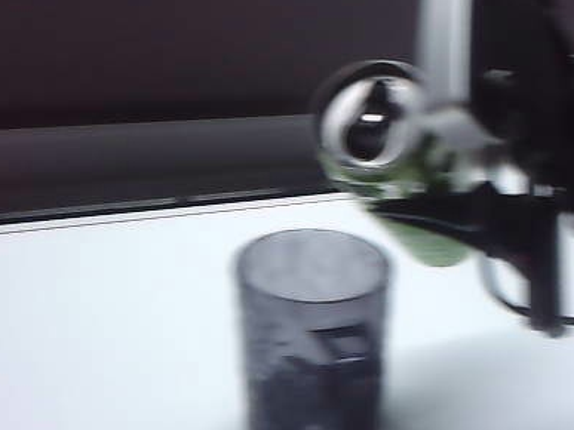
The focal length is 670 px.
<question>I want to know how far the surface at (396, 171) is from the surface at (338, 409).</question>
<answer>Around 11.3 centimeters.</answer>
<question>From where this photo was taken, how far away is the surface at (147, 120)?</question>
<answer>Around 69.6 centimeters.</answer>
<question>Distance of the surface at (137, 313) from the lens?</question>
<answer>Around 46.1 centimeters.</answer>
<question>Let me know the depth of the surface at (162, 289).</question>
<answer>Around 49.1 centimeters.</answer>
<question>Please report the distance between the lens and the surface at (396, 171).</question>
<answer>Around 28.3 centimeters.</answer>
